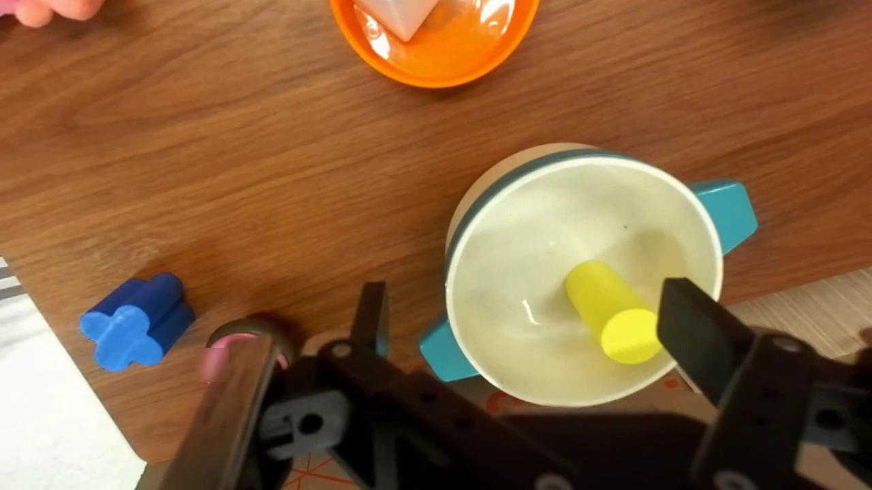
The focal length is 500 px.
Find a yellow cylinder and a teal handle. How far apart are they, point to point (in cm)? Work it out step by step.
Yellow cylinder: pixel (618, 317), depth ≈ 23.3 cm
Teal handle: pixel (722, 194), depth ≈ 21.7 cm
Gap in the image plane ≈ 6.8 cm
Depth gap = 23.3 - 21.7 = 1.6 cm
Distance = √(gap in the image plane² + depth gap²) = √(6.8² + 1.6²) = 7.0 cm
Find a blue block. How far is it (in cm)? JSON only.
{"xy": [140, 318], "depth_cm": 25.1}
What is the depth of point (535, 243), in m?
0.281
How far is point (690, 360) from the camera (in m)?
0.144
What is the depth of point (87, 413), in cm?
121.8
